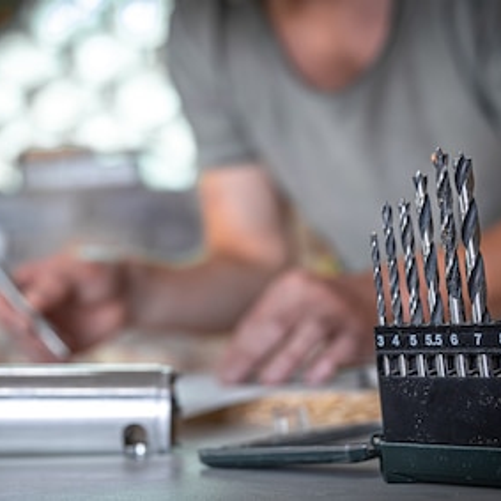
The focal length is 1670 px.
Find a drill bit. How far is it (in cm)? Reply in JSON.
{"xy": [448, 239], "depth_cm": 60.8}
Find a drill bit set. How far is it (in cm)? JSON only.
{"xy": [462, 335], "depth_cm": 59.3}
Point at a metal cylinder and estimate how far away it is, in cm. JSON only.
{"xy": [69, 409], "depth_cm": 72.0}
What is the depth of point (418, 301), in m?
0.61
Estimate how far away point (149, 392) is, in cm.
72.5
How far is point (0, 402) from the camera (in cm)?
72.6
